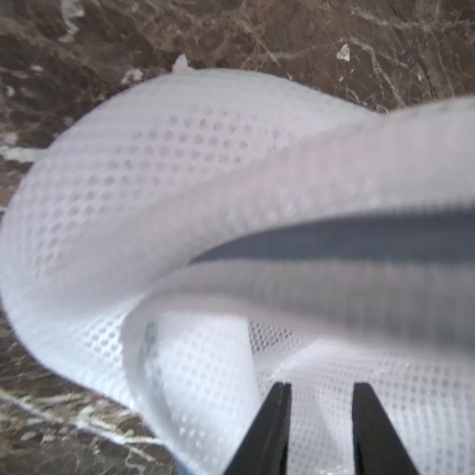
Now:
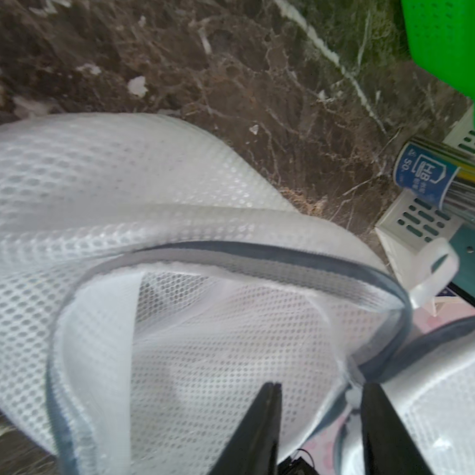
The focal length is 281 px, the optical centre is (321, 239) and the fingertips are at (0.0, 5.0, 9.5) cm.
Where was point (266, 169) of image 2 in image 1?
[383, 106]
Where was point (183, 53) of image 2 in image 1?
out of view
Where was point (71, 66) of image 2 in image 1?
[116, 82]
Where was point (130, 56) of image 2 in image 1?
[160, 37]
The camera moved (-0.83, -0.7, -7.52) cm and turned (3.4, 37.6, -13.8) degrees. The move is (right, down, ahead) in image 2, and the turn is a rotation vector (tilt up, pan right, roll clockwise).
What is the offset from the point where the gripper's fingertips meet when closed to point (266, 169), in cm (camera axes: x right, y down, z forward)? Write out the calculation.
Match in image 1: (383, 106)
Lens distortion: small
Corrected for the turn = (383, 106) rotated by (-3.4, -37.6, 13.8) degrees = (222, 117)
Shift in y = 117 - 169 = -52 px
Pixels from centre = 117 - 239 = -122 px
Depth = (focal length * move down - pixels from centre * move ahead) / shift = (281 * (-0.7) - (-122) * (-7.52)) / (-52) = (-196.7 - 917.44) / (-52) = -1114.14 / (-52) = 21.4 cm
Right of the camera ~ -4.2 cm
Down from the camera ~ -5.0 cm
From the fingertips = (right, down, depth) - fingertips = (-4.2, -5.0, 21.4) - (0.0, 5.0, 9.5) = (-4.2, -10.0, 11.9) cm
Is that point where the fingertips would close? no
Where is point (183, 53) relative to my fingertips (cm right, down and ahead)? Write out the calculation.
Match in image 1: out of view, so can't triangulate
Depth ~ 14.6 cm
Right of the camera ~ -7.2 cm
Down from the camera ~ -9.1 cm
From the fingertips = (right, down, depth) - fingertips = (-7.2, -9.1, 14.6) - (0.0, 5.0, 9.5) = (-7.2, -14.1, 5.1) cm
Is that point where the fingertips would close? no
